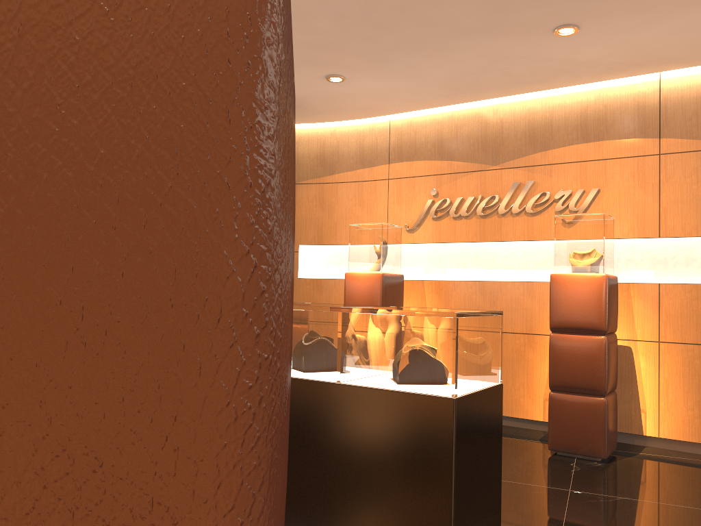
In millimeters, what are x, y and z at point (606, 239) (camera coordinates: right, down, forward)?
(2102, -194, 4977)

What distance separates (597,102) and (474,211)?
5.10ft

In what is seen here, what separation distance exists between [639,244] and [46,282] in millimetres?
5900

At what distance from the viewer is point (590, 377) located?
4864 mm

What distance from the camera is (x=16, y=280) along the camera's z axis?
0.79ft

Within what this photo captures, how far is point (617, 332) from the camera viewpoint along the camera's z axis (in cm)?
553

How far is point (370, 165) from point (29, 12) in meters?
6.93

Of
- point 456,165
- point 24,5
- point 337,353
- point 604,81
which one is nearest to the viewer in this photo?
point 24,5

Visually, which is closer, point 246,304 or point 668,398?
point 246,304

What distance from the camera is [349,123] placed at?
724 centimetres

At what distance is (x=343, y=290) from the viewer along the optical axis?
716cm

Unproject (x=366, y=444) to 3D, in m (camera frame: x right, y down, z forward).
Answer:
(0.08, 0.86, 2.88)

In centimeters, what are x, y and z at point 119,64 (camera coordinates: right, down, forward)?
(-10, -8, 25)

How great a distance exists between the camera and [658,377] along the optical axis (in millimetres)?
5326

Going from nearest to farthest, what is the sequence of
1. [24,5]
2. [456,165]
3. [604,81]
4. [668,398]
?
[24,5] < [668,398] < [604,81] < [456,165]

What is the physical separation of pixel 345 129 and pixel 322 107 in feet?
2.18

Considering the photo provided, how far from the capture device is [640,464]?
481cm

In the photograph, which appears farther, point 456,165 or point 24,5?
point 456,165

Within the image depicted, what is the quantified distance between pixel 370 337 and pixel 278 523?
2.62 meters

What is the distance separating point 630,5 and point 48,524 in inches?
189

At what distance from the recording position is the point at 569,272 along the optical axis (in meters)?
5.04

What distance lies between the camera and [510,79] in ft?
18.5

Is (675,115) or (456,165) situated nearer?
(675,115)
